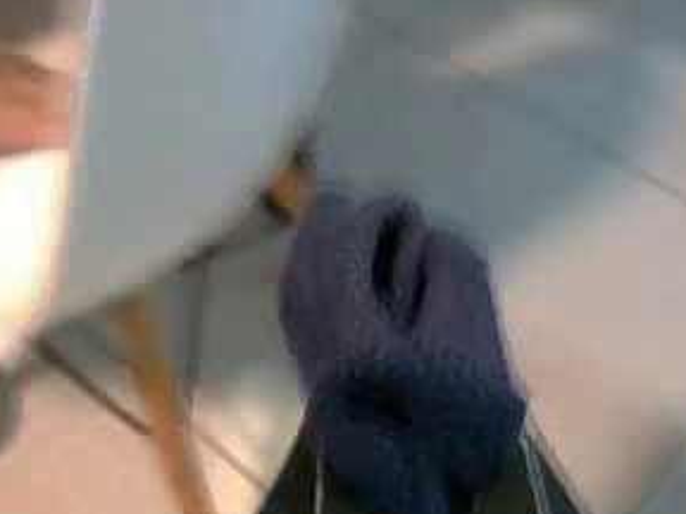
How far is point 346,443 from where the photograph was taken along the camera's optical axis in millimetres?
79

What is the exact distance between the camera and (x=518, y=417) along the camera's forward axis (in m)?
0.080

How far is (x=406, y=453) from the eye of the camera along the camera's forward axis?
7.9 cm

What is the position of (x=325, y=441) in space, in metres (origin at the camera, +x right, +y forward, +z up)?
(-0.001, 0.079, -0.015)

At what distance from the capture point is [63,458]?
869 mm

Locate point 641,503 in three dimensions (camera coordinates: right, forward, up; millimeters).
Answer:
(276, 897, -228)

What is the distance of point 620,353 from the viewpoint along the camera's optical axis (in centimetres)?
98.0

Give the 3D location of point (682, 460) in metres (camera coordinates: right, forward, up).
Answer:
(0.318, 0.911, -0.191)

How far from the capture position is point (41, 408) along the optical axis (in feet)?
2.910

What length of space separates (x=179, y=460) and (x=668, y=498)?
0.451m

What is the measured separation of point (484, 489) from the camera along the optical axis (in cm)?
7.8

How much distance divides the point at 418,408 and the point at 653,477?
897 mm

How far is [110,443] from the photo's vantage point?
87.1 centimetres

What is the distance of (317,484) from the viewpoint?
79 millimetres
